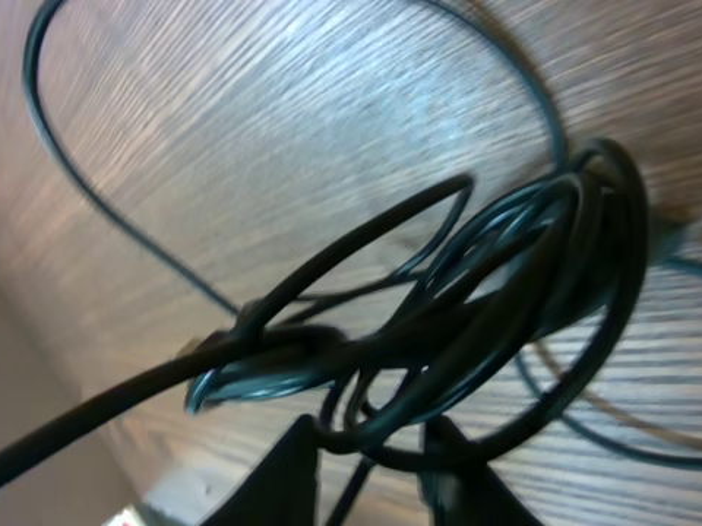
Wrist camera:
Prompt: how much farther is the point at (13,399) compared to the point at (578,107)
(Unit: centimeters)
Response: 60.1

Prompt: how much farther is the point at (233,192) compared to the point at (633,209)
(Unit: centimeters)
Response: 12.6

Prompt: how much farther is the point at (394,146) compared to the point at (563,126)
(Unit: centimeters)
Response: 3.9

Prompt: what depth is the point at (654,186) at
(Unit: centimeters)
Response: 11.8

